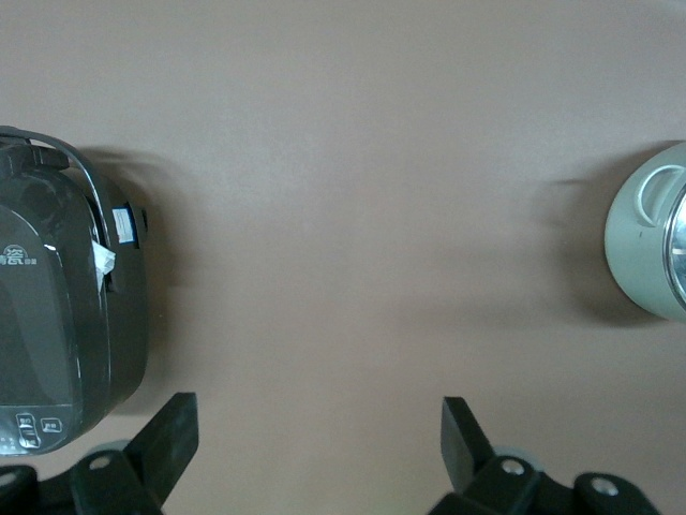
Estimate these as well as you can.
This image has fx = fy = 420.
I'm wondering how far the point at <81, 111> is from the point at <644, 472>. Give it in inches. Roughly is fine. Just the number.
40
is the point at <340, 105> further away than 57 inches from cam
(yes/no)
No
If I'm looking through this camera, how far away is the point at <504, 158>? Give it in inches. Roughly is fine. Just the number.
23
